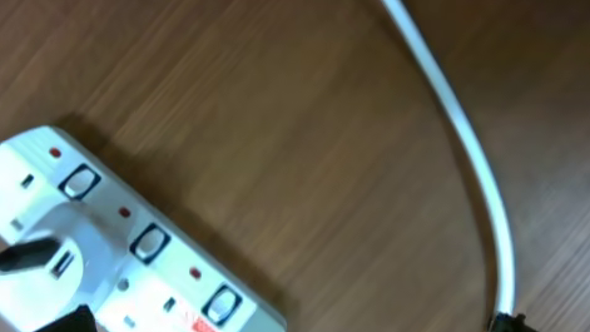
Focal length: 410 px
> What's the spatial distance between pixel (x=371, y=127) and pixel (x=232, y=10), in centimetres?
11.5 cm
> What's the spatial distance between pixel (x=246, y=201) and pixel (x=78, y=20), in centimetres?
16.0 cm
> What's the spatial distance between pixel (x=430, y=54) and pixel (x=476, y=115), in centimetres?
4.7 cm
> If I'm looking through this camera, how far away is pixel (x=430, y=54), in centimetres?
25.0 cm
